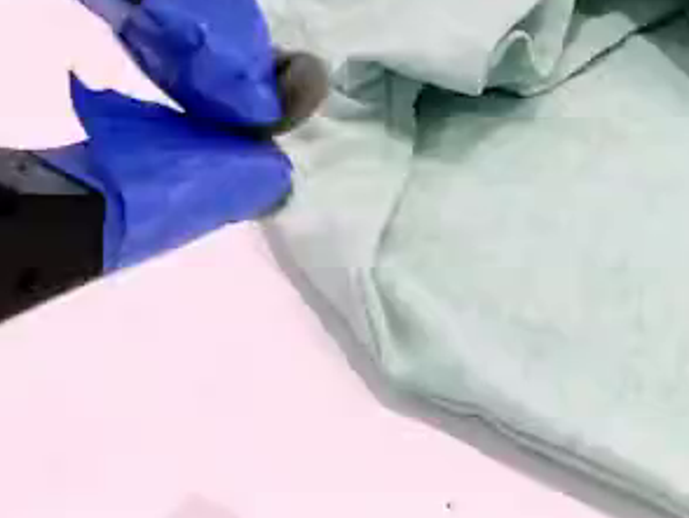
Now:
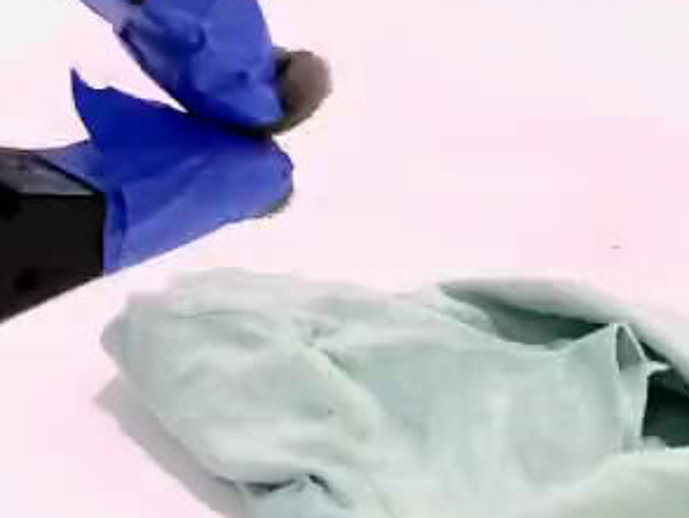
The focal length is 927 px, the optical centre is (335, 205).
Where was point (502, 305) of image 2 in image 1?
out of view
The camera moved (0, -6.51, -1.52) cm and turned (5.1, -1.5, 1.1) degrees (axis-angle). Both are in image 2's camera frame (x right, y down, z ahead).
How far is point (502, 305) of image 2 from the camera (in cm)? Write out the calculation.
Same point in image 1: out of view, so can't triangulate
Estimated depth ≈ 20.1 cm
